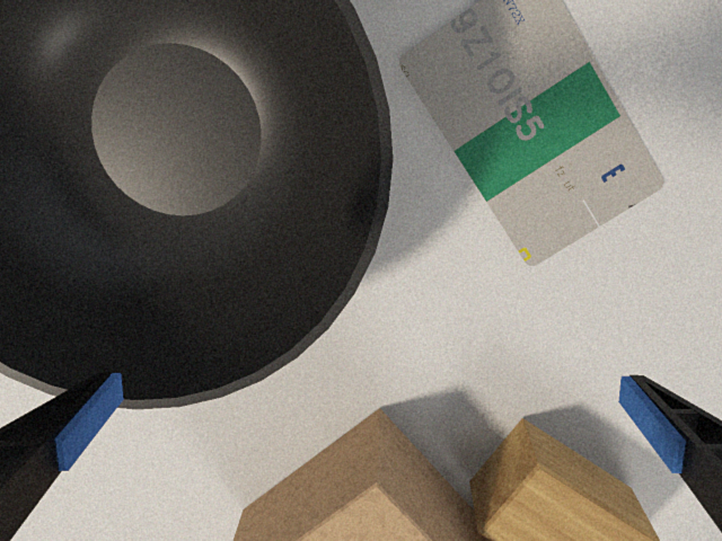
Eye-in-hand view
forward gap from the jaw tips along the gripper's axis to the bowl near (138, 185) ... 4.2 inches
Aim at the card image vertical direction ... Up
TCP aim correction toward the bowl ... Left 3.1 inches, up 1.0 inches
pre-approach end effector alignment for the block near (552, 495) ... Right 2.4 inches, down 2.9 inches
